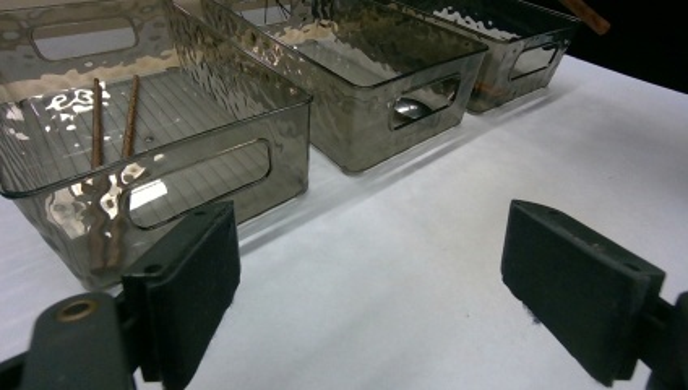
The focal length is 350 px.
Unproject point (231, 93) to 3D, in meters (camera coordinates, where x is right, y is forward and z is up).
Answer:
(-0.100, 0.310, 0.090)

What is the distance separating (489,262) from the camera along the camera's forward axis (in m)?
0.228

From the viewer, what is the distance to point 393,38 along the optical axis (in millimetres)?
393

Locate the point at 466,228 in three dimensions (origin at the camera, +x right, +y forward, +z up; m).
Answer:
(0.087, 0.250, -0.023)

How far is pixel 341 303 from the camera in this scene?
20.0cm

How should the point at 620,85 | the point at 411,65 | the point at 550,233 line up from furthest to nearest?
1. the point at 620,85
2. the point at 411,65
3. the point at 550,233

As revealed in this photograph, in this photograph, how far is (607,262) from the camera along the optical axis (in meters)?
0.067

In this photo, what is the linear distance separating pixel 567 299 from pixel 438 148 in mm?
255

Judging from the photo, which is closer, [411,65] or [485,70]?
[485,70]

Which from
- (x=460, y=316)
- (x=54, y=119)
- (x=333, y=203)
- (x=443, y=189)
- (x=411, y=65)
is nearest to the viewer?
(x=460, y=316)

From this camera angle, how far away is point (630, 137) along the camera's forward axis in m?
0.361

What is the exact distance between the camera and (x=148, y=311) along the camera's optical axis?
62 mm

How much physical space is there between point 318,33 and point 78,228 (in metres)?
0.403

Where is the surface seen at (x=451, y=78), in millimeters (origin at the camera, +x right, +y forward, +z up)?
(95, 309, 103)

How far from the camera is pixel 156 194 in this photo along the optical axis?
0.248m

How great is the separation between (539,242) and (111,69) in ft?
1.385

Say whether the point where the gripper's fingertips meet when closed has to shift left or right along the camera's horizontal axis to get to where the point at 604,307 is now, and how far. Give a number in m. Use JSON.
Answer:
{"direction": "right", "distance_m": 0.041}

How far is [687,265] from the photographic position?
9.31 inches

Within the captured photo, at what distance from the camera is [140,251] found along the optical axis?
0.633ft

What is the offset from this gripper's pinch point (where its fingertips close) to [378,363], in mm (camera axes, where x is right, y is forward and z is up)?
(8, 63, -77)

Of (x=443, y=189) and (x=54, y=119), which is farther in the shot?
(x=54, y=119)

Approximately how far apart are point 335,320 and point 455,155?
0.630 ft

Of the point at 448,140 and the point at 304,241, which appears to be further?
the point at 448,140

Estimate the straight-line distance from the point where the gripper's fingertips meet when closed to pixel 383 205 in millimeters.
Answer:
149

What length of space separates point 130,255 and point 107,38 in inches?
10.70

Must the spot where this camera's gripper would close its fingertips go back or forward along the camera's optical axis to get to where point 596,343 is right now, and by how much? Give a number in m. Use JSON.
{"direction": "back", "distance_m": 0.044}

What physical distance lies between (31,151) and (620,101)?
23.74 inches
